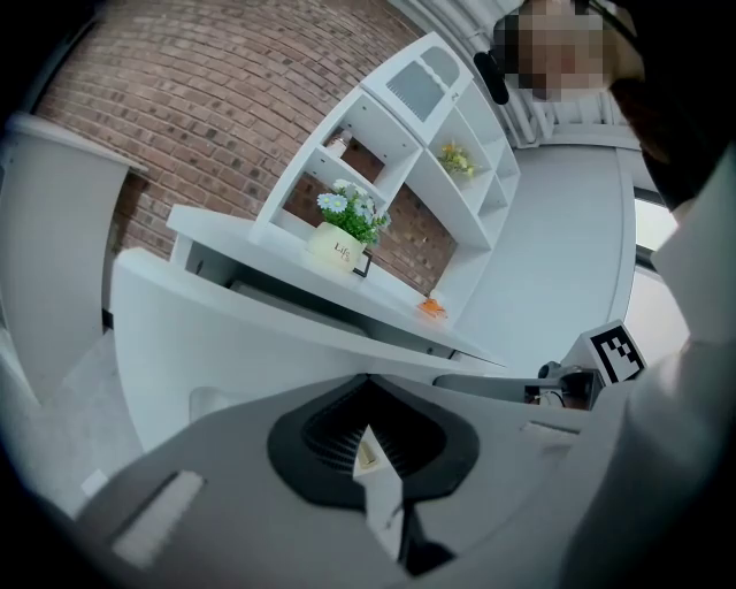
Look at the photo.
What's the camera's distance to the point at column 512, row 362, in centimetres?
84.3 centimetres
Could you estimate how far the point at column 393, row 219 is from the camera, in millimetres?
889 millimetres
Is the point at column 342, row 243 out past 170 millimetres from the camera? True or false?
true
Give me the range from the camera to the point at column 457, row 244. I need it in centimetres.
119.1 centimetres
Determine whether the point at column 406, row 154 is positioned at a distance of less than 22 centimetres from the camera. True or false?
false
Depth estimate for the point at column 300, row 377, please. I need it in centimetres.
9.7 centimetres
